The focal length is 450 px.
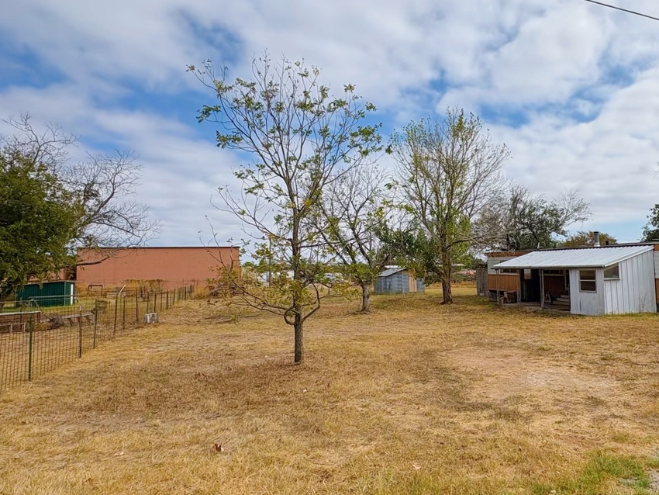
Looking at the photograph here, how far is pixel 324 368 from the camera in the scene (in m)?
8.71

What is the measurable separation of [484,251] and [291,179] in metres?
21.7

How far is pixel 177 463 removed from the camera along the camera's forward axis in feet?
15.4

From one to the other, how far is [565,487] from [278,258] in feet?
19.5

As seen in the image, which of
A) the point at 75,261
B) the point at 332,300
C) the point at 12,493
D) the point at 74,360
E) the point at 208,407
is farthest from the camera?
the point at 332,300

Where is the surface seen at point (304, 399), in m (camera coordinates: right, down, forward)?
(-0.28, 2.21, 6.74)

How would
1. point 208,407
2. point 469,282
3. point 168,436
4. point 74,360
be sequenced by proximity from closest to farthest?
1. point 168,436
2. point 208,407
3. point 74,360
4. point 469,282

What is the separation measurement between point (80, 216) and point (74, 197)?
2.60ft

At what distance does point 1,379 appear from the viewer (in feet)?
30.2

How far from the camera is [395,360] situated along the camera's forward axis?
946cm

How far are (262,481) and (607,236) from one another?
3768 cm

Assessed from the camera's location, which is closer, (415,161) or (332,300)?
(415,161)

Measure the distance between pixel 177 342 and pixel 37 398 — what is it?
19.3 ft

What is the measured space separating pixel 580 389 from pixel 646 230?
32.6 metres

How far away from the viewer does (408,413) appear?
5740mm

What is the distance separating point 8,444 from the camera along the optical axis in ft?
18.8

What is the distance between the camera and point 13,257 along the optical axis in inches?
669

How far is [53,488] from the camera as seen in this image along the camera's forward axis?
434 centimetres

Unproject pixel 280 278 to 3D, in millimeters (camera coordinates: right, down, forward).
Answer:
(-747, 542, 8217)

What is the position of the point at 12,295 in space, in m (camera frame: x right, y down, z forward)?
(-11.84, 1.86, 20.42)

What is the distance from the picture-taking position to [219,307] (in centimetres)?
2583

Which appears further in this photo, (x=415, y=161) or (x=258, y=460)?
(x=415, y=161)

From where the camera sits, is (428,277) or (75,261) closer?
(75,261)
